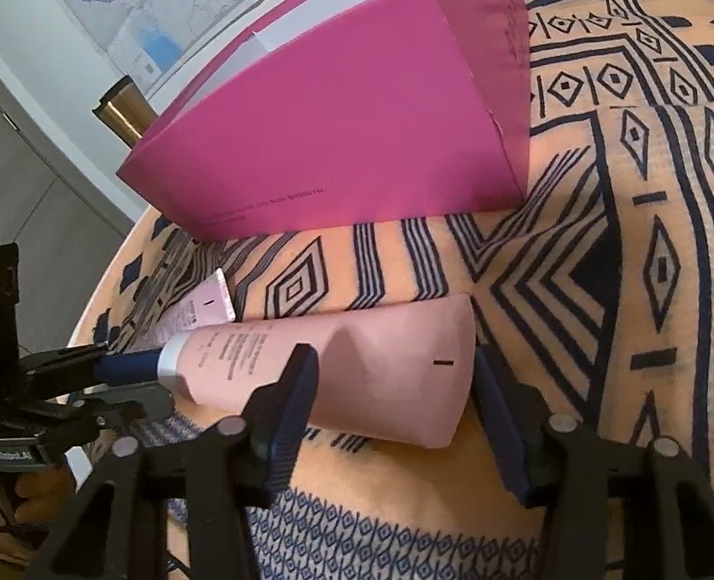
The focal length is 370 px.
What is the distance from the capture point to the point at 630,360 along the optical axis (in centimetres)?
9.0

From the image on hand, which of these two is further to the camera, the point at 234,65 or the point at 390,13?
the point at 234,65

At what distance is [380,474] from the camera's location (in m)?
0.12

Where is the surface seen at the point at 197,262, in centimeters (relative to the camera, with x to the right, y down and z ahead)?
(-14.0, -2.2, 30.5)

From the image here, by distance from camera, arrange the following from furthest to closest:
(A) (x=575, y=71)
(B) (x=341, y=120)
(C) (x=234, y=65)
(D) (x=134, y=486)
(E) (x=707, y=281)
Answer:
1. (C) (x=234, y=65)
2. (A) (x=575, y=71)
3. (B) (x=341, y=120)
4. (E) (x=707, y=281)
5. (D) (x=134, y=486)

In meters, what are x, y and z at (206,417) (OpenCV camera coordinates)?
(-0.085, 0.072, 0.190)

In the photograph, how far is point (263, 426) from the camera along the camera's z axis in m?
0.08

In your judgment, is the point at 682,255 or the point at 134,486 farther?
the point at 682,255

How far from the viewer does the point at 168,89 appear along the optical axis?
602 millimetres

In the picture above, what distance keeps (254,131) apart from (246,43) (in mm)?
284

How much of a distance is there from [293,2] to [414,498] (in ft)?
1.38

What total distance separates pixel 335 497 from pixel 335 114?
14.7 centimetres

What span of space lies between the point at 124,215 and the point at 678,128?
1642mm

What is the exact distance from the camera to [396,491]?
0.11 m

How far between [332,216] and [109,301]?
1.226ft

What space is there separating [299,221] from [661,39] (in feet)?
0.91

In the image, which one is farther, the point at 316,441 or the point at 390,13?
the point at 316,441

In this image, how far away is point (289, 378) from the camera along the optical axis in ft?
0.33

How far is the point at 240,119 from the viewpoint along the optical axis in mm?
152

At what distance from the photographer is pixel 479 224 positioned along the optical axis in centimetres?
15.6

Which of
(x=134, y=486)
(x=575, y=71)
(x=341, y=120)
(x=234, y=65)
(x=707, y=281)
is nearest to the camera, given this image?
(x=134, y=486)

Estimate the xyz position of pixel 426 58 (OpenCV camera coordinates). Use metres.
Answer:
(0.021, -0.073, 0.100)

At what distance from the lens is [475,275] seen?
14.2 cm
